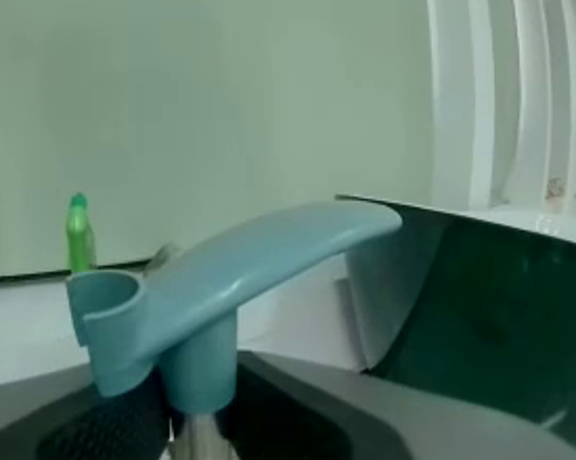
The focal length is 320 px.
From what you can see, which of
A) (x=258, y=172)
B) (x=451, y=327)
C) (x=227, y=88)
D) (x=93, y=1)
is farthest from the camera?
(x=258, y=172)

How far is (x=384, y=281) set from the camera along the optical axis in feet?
1.700

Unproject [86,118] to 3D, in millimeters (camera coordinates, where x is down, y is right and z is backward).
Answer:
(-243, -429, -559)

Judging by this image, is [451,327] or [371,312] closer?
[451,327]

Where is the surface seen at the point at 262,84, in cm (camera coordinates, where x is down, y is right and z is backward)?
(-38.4, -5.4, -78.2)

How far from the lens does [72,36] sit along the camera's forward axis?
0.487 m

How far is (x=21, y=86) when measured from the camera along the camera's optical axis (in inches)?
18.03

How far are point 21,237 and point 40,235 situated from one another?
4.5 cm

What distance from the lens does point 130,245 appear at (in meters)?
0.700

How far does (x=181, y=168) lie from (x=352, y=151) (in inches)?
22.48

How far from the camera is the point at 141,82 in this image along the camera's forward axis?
0.605 metres

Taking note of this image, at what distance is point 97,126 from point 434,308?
715 mm

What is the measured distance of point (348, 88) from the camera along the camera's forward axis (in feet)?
3.131

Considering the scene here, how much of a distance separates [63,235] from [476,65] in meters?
1.473

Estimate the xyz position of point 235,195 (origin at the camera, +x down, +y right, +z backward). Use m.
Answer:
(-0.091, -0.136, -0.824)

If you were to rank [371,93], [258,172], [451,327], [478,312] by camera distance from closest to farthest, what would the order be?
[478,312] < [451,327] < [258,172] < [371,93]

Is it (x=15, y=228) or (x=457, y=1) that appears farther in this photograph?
(x=457, y=1)

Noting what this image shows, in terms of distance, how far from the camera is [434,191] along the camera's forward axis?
130.8 cm

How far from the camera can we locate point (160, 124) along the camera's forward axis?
0.658 m

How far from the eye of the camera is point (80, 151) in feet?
1.873

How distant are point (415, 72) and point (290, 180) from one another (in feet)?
2.301

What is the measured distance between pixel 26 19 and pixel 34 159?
318 millimetres

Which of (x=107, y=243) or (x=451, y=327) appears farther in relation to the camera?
(x=107, y=243)
